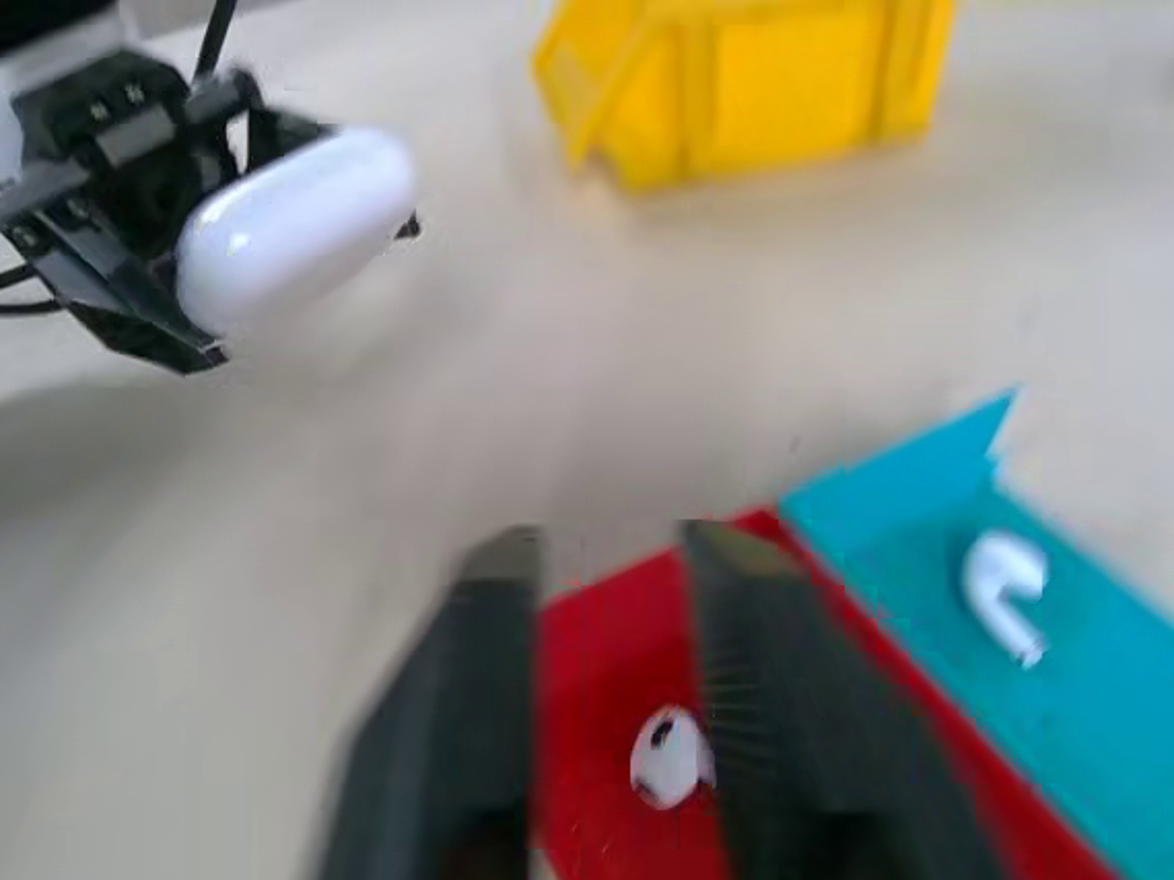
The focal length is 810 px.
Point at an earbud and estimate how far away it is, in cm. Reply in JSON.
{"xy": [1004, 567], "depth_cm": 19.6}
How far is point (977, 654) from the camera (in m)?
0.195
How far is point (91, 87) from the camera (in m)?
0.215
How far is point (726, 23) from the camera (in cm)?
33.3
